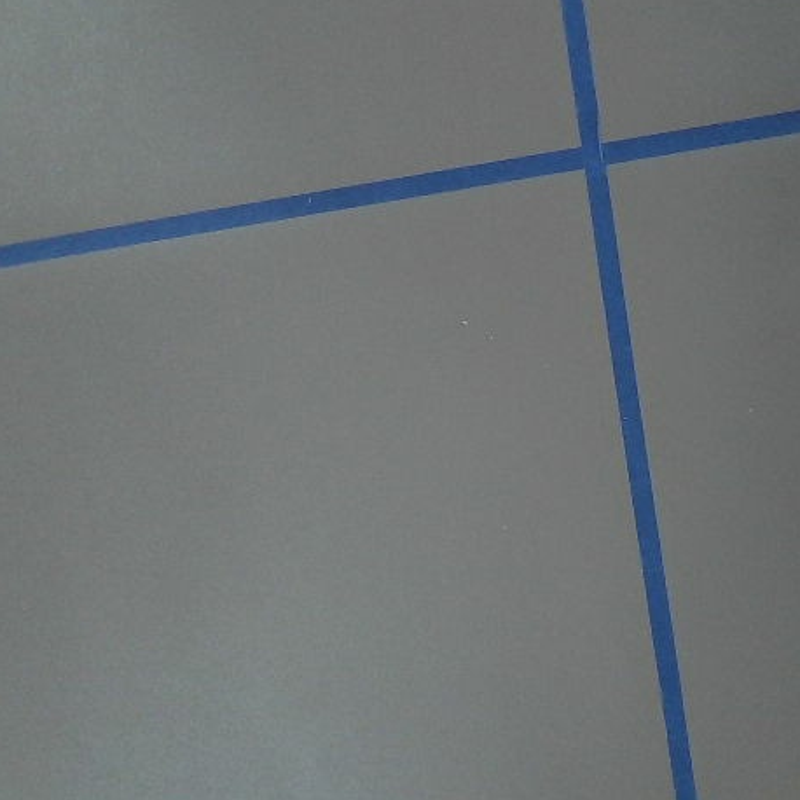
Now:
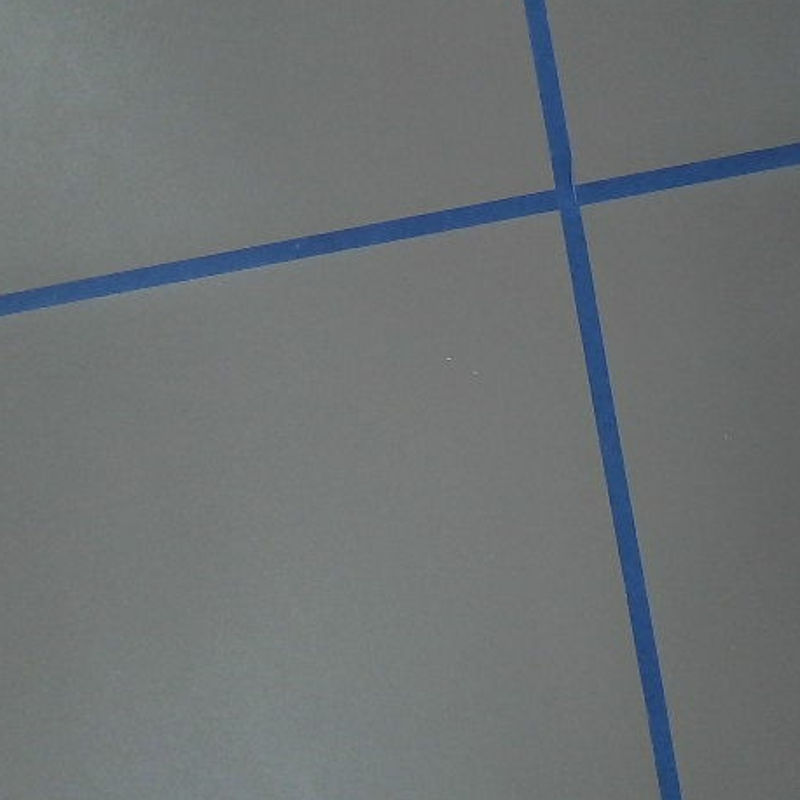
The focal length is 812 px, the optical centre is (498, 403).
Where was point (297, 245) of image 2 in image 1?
[310, 200]
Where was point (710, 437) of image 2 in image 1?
[734, 409]
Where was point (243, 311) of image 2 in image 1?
[252, 268]
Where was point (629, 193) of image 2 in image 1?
[658, 152]
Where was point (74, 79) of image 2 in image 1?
[78, 20]
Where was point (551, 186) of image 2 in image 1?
[576, 143]
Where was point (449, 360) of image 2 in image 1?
[466, 324]
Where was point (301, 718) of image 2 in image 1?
[304, 691]
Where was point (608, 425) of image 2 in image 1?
[629, 394]
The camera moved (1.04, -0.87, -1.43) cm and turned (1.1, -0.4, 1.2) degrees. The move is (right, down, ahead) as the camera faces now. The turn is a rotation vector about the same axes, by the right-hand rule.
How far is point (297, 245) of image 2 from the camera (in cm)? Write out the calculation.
Match in image 1: (310, 200)
Lens distortion: small
With the camera's turn undone = (310, 200) rotated by (-1.1, 0.4, -1.2) degrees = (313, 221)
Disparity in y = 221 - 245 = -24 px
Pixels from centre = 221 - 403 = -182 px
Depth = (focal length × move down - pixels from centre × move ahead) / disparity = (812 × (-0.87) - (-182) × (-1.43)) / (-24) = (-706.44 - 260.26) / (-24) = -966.7 / (-24) = 40.3 cm
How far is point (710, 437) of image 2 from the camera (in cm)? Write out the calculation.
Match in image 1: (734, 409)
Lens distortion: small
With the camera's turn undone = (734, 409) rotated by (-1.1, 0.4, -1.2) degrees = (740, 420)
Disparity in x = 740 - 710 = 30 px
Pixels from centre = 740 - 498 = 242 px
Depth = (focal length × move right - pixels from centre × move ahead) / disparity = (812 × 1.04 - 242 × (-1.43)) / 30 = (844.48 - (-346.06)) / 30 = 1190.54 / 30 = 39.7 cm
